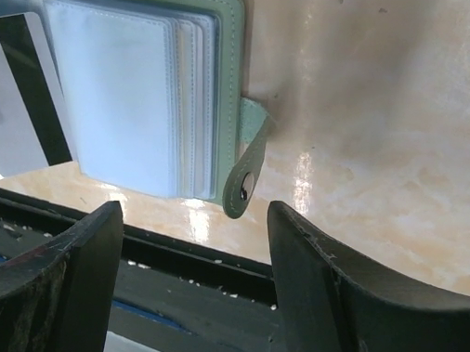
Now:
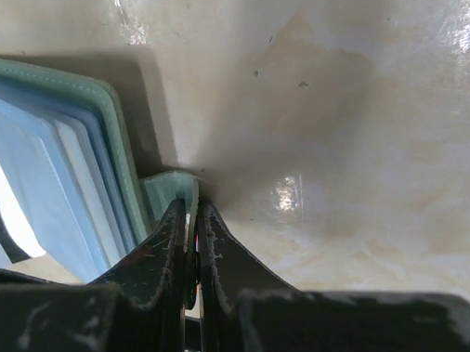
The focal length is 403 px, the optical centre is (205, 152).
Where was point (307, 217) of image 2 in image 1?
[366, 145]
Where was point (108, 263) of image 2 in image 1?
[179, 179]
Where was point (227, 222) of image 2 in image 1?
[288, 151]
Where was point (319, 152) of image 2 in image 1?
[387, 78]
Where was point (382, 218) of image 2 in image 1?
[436, 146]
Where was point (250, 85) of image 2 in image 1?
[334, 12]
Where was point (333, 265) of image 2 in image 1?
[383, 196]
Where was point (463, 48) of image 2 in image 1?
out of view
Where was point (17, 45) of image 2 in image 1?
out of view
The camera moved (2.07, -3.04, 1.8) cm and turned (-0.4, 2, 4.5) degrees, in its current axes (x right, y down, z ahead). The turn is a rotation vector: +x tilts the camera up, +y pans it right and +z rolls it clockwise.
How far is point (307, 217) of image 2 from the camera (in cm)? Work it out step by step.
In image 1: (366, 145)
Lens distortion: small
Without the rotation = (366, 145) rotated by (0.4, -2, -4.5) degrees = (349, 130)
Disparity in y = 130 - 217 = -87 px
Pixels from centre = 130 - 152 = -22 px
Depth = (focal length · move down - pixels from centre · move ahead) / disparity = (403 · (-3.04) - (-22) · 1.8) / (-87) = (-1225.12 - (-39.6)) / (-87) = -1185.52 / (-87) = 13.6 cm
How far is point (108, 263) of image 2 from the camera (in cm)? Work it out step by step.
In image 1: (179, 179)
Lens distortion: small
Without the rotation = (179, 179) rotated by (0.4, -2, -4.5) degrees = (167, 179)
Disparity in y = 179 - 263 = -84 px
Pixels from centre = 179 - 152 = 27 px
Depth = (focal length · move down - pixels from centre · move ahead) / disparity = (403 · (-3.04) - 27 · 1.8) / (-84) = (-1225.12 - 48.6) / (-84) = -1273.72 / (-84) = 15.2 cm
